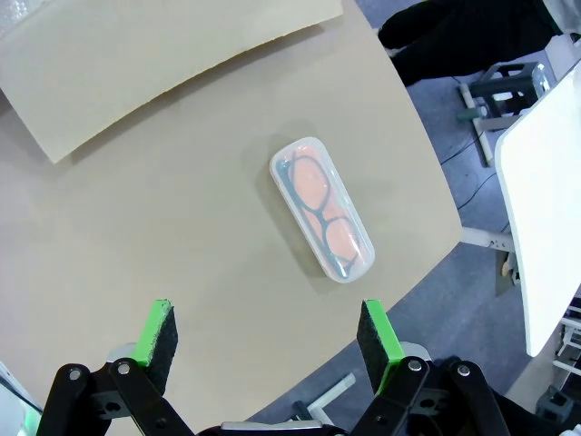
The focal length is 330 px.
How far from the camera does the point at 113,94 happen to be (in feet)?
0.780

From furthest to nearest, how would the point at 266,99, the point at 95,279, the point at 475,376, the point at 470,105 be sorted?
the point at 470,105 > the point at 266,99 > the point at 95,279 > the point at 475,376

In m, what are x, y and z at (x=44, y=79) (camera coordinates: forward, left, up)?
(0.189, 0.197, 0.116)

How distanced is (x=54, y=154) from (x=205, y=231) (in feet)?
0.543

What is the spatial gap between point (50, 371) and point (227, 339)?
21.5cm

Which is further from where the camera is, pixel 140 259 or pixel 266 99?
pixel 266 99

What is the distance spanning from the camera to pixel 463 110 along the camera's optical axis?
1.526 meters

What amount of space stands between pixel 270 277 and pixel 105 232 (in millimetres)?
177

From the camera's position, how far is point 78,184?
267 millimetres

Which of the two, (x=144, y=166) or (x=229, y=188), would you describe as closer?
(x=144, y=166)

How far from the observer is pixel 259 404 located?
359mm

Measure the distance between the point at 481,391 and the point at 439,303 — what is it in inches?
69.81

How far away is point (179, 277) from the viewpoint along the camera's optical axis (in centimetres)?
31.3

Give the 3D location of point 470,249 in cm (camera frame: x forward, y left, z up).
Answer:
(168.7, -103.2, -14.2)

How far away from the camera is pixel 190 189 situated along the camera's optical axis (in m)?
0.307

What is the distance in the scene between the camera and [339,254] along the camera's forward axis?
0.364 meters

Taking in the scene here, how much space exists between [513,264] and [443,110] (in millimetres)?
1167

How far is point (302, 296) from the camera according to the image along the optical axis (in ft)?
1.189

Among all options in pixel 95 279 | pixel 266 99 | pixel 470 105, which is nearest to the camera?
pixel 95 279

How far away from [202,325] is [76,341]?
14.2 cm

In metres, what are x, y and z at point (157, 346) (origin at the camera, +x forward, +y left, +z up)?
(0.105, 0.047, -0.043)

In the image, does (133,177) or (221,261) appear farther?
(221,261)

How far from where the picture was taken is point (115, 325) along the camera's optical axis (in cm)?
29.3
